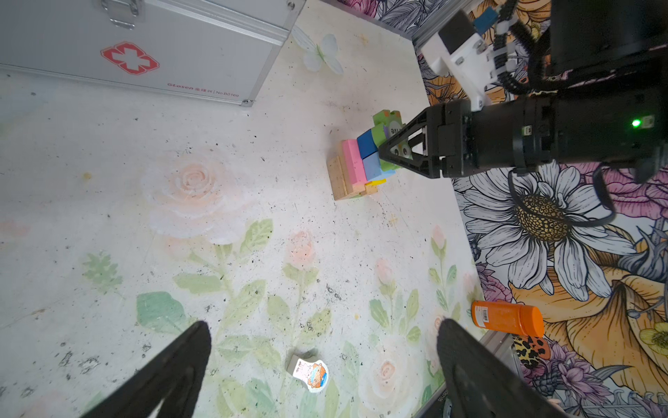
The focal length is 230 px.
[request] From the tips of the fingers, how far is it to the tower at pixel (356,170), in cm? Answer in JSON.
[reply] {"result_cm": 25.5}
